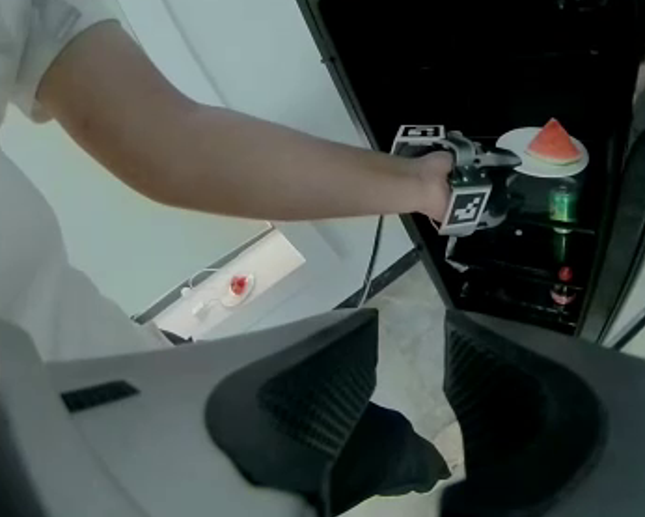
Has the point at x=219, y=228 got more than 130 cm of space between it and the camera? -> No.
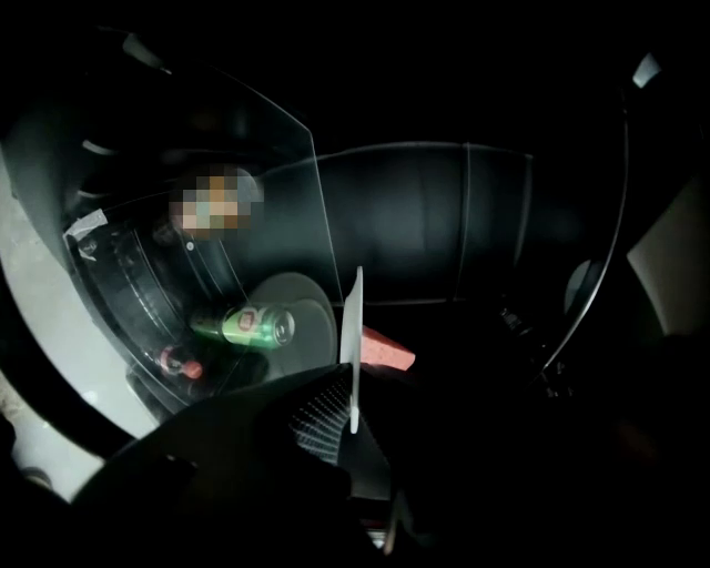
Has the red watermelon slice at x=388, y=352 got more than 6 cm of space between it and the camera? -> Yes.
